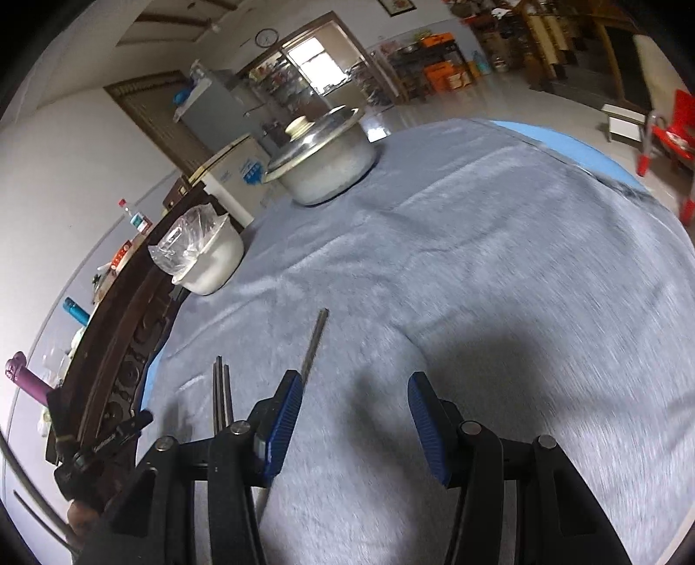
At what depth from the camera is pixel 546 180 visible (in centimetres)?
19.1

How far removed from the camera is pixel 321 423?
0.187m

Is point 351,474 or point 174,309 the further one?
point 174,309

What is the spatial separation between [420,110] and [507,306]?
3.461 metres

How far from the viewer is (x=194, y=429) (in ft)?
0.896

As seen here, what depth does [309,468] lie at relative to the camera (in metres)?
0.167

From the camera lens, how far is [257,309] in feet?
1.119

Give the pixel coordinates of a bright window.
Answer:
[319,65]

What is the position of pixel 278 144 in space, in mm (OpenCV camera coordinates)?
(-797, -1755, 2420)

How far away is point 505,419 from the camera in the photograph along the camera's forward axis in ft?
0.394

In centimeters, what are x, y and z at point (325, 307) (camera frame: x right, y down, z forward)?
(-2.6, 0.1, 25.7)

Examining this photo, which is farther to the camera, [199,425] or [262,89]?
[262,89]

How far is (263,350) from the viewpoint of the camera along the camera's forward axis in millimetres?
280

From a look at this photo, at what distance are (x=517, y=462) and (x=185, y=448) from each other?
109 millimetres

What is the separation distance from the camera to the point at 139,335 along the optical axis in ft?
1.610

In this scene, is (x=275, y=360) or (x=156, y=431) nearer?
(x=275, y=360)

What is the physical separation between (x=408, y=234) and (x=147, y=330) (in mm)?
633

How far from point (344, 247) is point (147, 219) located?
1.002 m
